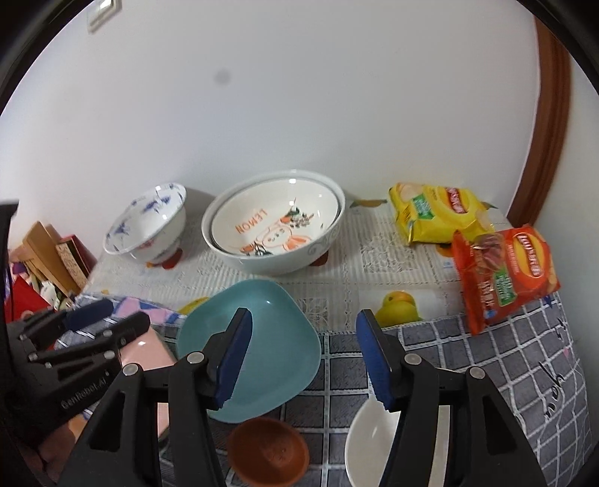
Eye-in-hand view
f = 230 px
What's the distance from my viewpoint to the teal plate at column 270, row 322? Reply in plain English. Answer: Approximately 9.7 in.
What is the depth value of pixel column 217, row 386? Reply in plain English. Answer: Maybe 2.5 in.
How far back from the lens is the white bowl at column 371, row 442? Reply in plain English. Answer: 5.3 in.
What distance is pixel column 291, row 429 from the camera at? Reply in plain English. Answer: The depth is 5.9 in.
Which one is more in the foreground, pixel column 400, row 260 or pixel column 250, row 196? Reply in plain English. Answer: Pixel column 400, row 260 is the nearer one.
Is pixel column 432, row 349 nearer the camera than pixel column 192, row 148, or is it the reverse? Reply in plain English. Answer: Pixel column 432, row 349 is nearer.
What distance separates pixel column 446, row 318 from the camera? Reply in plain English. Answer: About 8.9 in from the camera.
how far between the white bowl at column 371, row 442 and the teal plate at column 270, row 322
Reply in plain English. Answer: 6.5 in
